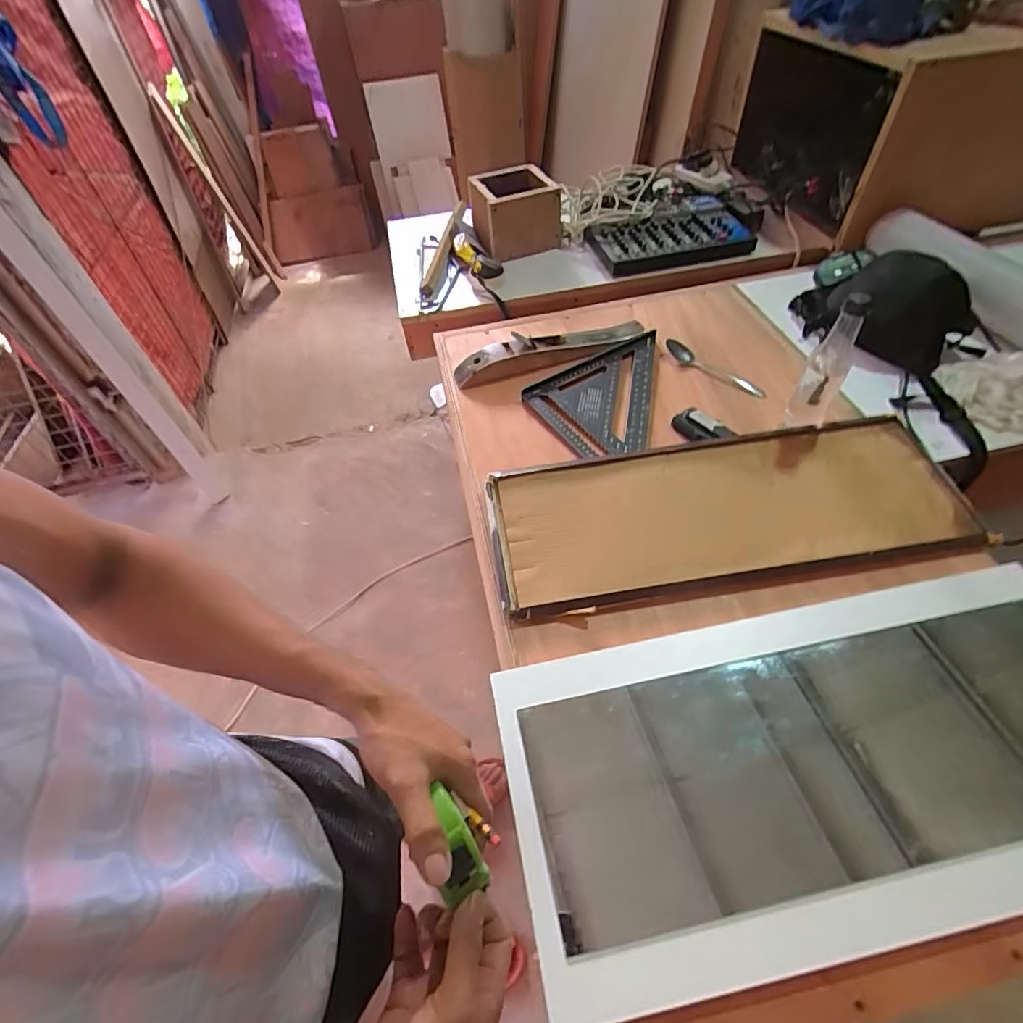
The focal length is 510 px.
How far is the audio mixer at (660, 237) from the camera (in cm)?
119.5
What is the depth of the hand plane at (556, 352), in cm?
95.4
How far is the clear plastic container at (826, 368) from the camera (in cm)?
71.8
